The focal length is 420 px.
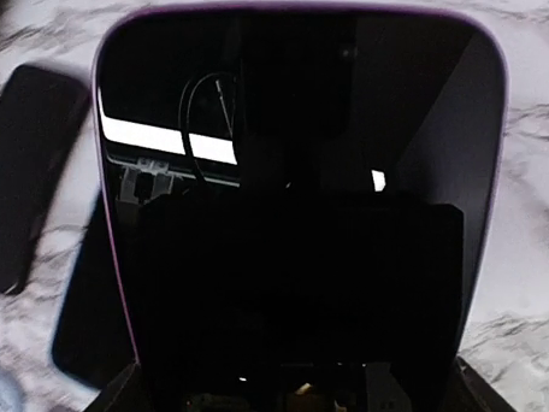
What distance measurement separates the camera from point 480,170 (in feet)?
0.256

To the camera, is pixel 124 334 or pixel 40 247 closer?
pixel 124 334

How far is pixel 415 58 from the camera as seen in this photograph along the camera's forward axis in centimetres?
6.9

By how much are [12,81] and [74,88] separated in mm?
57

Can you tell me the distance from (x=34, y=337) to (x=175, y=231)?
22.1cm

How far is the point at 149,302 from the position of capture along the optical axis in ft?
0.271

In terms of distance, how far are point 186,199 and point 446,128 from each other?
0.167 feet

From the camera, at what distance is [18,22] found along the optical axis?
26.6cm

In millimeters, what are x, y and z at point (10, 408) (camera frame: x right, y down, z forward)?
(-182, 142, 224)

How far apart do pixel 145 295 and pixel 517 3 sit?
319 millimetres

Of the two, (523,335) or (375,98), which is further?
(523,335)

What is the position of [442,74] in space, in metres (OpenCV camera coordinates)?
(0.031, -0.024, 0.070)

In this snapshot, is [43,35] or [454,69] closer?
[454,69]

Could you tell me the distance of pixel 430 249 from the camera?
0.278 feet

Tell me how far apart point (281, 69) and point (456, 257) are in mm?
55

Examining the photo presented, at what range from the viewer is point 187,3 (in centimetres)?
25.9

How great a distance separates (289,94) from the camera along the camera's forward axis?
0.071 metres

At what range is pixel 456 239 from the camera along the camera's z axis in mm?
84

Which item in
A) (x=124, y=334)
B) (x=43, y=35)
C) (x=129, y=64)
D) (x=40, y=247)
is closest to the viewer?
(x=129, y=64)

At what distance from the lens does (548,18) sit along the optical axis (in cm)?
24.8

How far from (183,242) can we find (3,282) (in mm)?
219

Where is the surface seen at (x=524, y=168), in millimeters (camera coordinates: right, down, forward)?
(160, -22, 233)

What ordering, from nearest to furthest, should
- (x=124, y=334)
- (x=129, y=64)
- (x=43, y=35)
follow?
1. (x=129, y=64)
2. (x=124, y=334)
3. (x=43, y=35)
